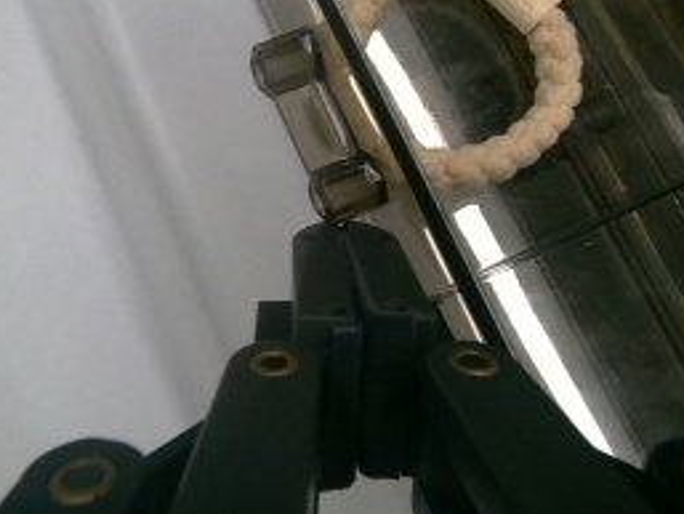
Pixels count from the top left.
Query: what depth is the point at column 371, row 502 at
Report lengths in mm. Just the number.
Result: 166
Query: Length of the straight line joining the point at column 17, row 291 and the point at column 472, row 486? Report lengths in mm. Just the number.
Result: 139
Query: Find the distance between the point at column 392, row 350 and the camera. Report lengths in mm. Just the number.
Result: 75
